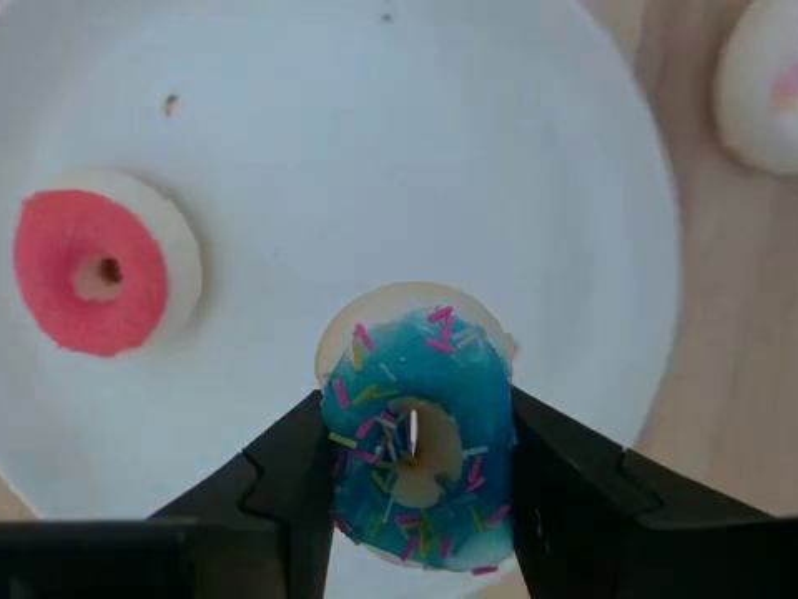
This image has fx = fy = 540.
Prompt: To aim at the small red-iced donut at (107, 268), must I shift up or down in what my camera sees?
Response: In the picture, up.

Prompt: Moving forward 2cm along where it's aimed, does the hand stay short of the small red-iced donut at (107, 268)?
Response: Yes

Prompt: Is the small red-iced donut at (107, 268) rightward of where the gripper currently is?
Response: No

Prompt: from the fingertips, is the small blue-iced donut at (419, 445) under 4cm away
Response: Yes

